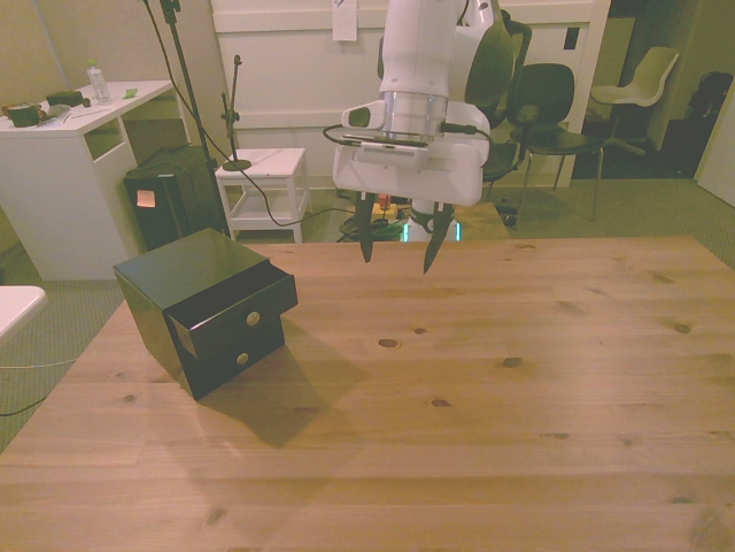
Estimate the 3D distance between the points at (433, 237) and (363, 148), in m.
0.15
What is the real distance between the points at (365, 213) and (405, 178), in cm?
7.9
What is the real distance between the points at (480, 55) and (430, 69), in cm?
10.2
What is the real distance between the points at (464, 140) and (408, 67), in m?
0.11
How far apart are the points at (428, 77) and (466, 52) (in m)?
0.10
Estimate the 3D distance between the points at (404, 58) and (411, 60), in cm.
0.9
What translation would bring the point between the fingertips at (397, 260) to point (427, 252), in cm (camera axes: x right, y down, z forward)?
3.8, -1.0, -3.3
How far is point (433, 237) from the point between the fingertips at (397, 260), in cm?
6.8
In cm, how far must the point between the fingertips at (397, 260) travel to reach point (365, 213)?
8.1
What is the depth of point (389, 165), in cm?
58.4
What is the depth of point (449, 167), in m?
0.56
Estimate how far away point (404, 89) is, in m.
0.53
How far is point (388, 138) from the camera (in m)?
0.57
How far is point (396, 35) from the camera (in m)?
0.51
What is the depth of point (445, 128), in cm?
55.7
